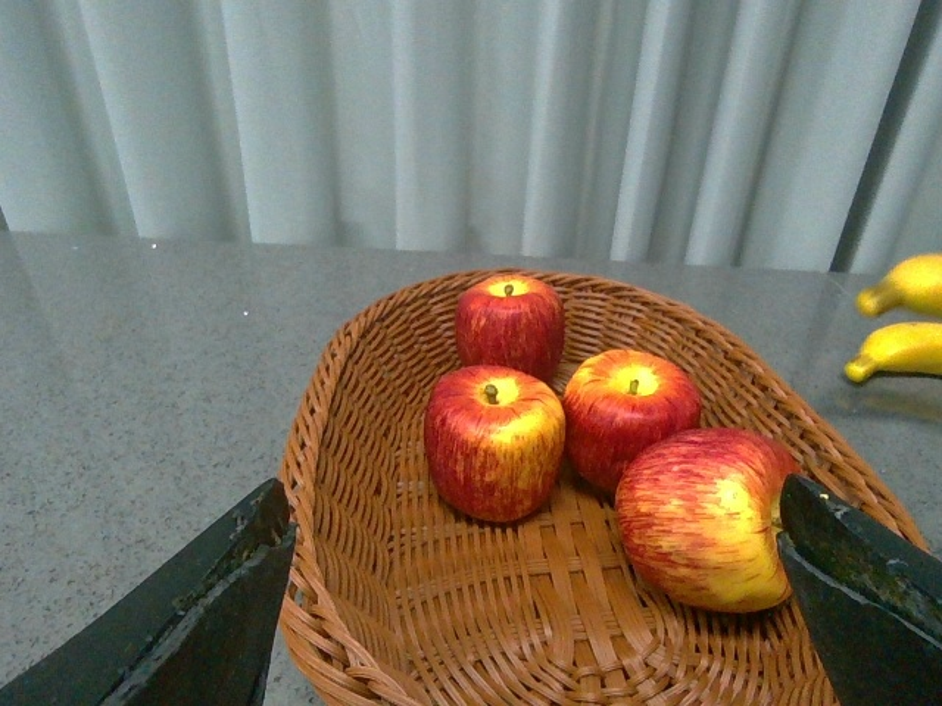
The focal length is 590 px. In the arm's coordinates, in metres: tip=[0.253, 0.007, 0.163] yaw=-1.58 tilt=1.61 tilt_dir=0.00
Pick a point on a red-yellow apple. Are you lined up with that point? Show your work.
Red-yellow apple: pixel (698, 496)
Spot straight below the gripper: below the image
Gap right in the image ≈ 0.078 m
Gap up in the image ≈ 0.090 m
Image right, in the arm's axes = (cos(yaw), sin(yaw)) = (cos(-1.58), sin(-1.58)) = (-0.009, -1.000)
Image up, in the arm's axes = (-sin(yaw), cos(yaw)) = (1.000, -0.009)
Move = gap right × image right + gap up × image up = 0.078 × (-0.009, -1.000) + 0.090 × (1.000, -0.009) = (0.089, -0.079) m
Goal = tip + move = (0.253, 0.007) + (0.089, -0.079) = (0.342, -0.072) m
Length of the move = √(0.089² + (-0.079)²) = 0.119 m
Lined up (within 0.02 m)? 0.119 ≥ 0.02, so no
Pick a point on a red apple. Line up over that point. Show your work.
Red apple: pixel (495, 419)
Spot straight below the gripper: below the image
Gap right in the image ≈ 0.005 m
Gap up in the image ≈ 0.142 m
Image right, in the arm's axes = (cos(yaw), sin(yaw)) = (cos(-1.58), sin(-1.58)) = (-0.009, -1.000)
Image up, in the arm's axes = (-sin(yaw), cos(yaw)) = (1.000, -0.009)
Move = gap right × image right + gap up × image up = 0.005 × (-0.009, -1.000) + 0.142 × (1.000, -0.009) = (0.142, -0.006) m
Goal = tip + move = (0.253, 0.007) + (0.142, -0.006) = (0.395, 0.001) m
Length of the move = √(0.142² + (-0.006)²) = 0.142 m
Lined up before moving (within 0.02 m)? 0.142 ≥ 0.02, so no
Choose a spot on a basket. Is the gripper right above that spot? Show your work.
Basket: pixel (420, 603)
Spot straight below the gripper: below the image
Gap right in the image ≈ -0.025 m
Gap up in the image ≈ 0.092 m
Image right, in the arm's axes = (cos(yaw), sin(yaw)) = (cos(-1.58), sin(-1.58)) = (-0.009, -1.000)
Image up, in the arm's axes = (-sin(yaw), cos(yaw)) = (1.000, -0.009)
Move = gap right × image right + gap up × image up = -0.025 × (-0.009, -1.000) + 0.092 × (1.000, -0.009) = (0.092, 0.024) m
Goal = tip + move = (0.253, 0.007) + (0.092, 0.024) = (0.345, 0.031) m
Length of the move = √(0.092² + 0.024²) = 0.095 m
Lined up (within 0.02 m)? 0.095 ≥ 0.02, so no
